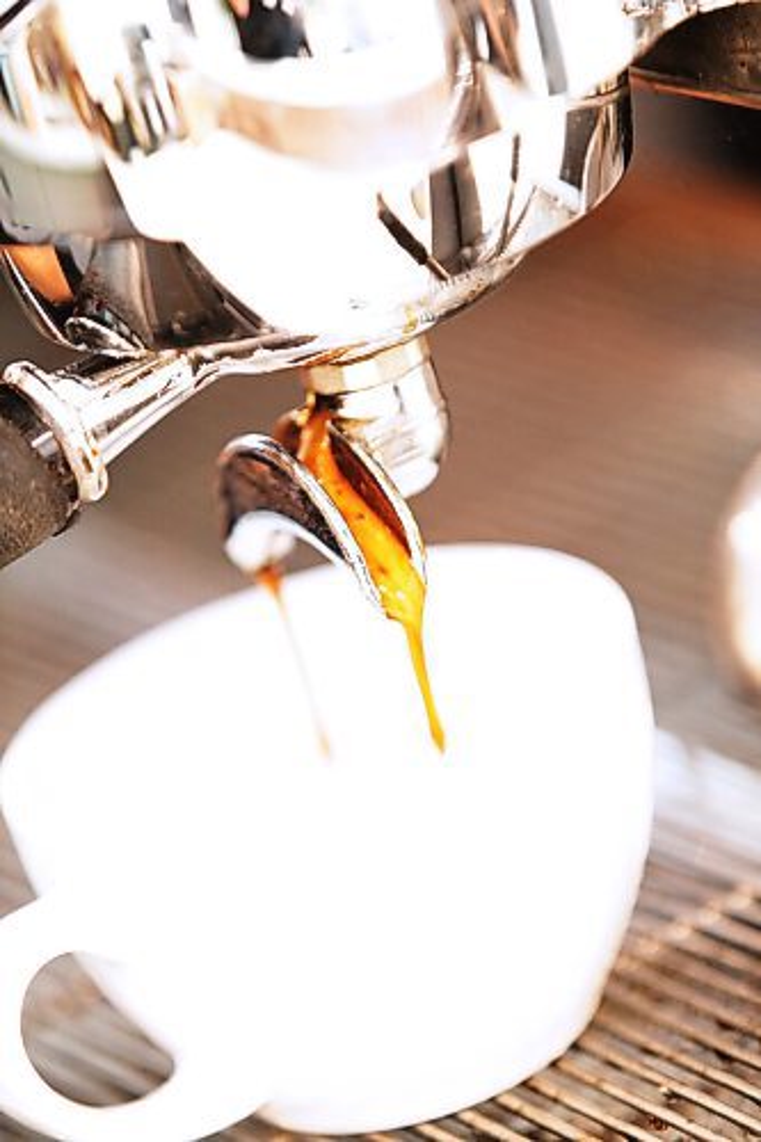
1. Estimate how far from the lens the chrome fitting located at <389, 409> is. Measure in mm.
Looks like 424 mm.
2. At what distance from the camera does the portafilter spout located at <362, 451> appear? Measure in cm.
I'd say 42.4 cm.
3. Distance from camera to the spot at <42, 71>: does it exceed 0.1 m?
Yep
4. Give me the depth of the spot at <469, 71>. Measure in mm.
Close to 376 mm.
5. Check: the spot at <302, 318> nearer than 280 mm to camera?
Nope
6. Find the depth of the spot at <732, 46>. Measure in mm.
The depth is 434 mm.
